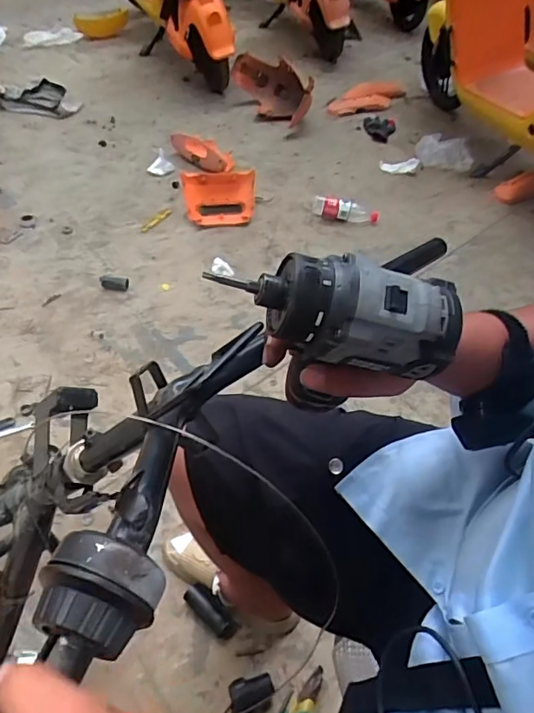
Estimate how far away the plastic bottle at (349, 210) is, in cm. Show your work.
Edge pixels: (312, 206), (379, 216)
Physical size ≈ 23.1 cm
Apparent size = √((379 − 312)² + (216 − 206)²) = 68 px
Focal length ≈ 520 px
Distance from the camera = focal length × physical size / apparent size = 520 × 23.1 / 68 = 176.6 cm
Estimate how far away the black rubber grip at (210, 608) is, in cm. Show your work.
Edge pixels: (188, 588), (234, 634)
Physical size ≈ 11.6 cm
Apparent size = √((234 − 188)² + (634 − 588)²) = 65 px
Distance from the camera = focal length × physical size / apparent size = 520 × 11.6 / 65 = 92.8 cm
